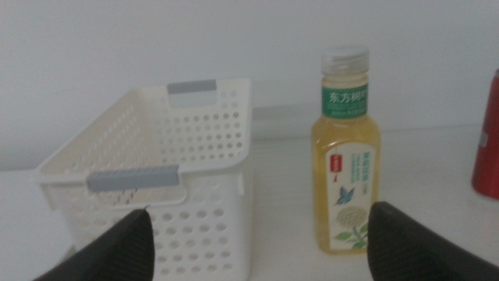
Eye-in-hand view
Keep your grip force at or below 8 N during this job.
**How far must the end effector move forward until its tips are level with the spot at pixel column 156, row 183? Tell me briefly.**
I'd say 14 cm.

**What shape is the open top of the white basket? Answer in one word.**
Rectangular

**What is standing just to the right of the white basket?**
A bottle of yellow drink

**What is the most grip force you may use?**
You may use at most 8 N of grip force.

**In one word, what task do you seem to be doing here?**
Grasping

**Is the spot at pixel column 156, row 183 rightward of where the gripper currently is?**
Nope

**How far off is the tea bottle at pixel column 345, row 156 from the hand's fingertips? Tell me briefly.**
Roughly 21 cm.

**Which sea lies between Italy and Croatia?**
The Adriatic Sea

